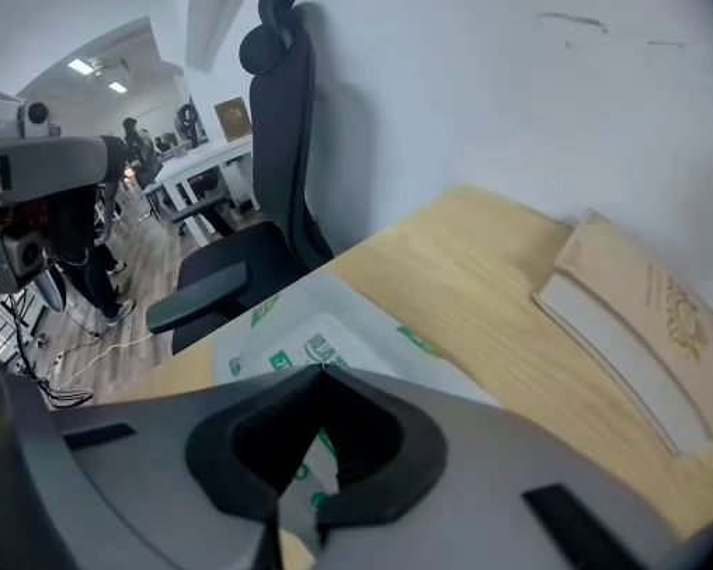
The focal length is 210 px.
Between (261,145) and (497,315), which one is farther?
(261,145)

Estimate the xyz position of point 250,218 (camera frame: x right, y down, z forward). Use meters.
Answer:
(-1.047, -0.658, 1.878)

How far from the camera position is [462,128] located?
0.264m

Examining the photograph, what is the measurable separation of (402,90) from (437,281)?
0.347m

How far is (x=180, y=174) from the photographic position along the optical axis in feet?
2.588

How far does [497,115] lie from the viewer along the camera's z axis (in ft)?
0.704

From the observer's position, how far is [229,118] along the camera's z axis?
2.768ft

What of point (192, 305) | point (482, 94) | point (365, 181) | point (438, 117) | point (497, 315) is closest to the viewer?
point (497, 315)

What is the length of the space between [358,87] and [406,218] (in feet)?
1.107

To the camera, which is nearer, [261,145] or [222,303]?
[222,303]

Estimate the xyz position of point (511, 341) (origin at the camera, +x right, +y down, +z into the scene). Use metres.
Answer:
(0.125, 0.047, 0.153)

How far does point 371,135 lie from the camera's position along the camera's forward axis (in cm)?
40.8

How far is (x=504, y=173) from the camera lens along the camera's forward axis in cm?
25.9

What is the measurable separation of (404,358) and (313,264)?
0.481 m

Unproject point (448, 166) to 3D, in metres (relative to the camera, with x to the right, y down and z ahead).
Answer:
(0.164, -0.201, 0.326)

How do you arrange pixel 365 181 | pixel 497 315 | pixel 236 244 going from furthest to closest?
1. pixel 236 244
2. pixel 365 181
3. pixel 497 315

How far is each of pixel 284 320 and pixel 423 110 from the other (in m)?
0.388

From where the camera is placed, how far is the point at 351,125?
42.9cm

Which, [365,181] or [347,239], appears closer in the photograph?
[365,181]

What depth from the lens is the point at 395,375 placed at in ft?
0.371

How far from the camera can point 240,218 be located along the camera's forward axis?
190.1cm

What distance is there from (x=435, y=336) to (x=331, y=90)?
0.572m

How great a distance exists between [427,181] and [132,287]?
8.013 ft
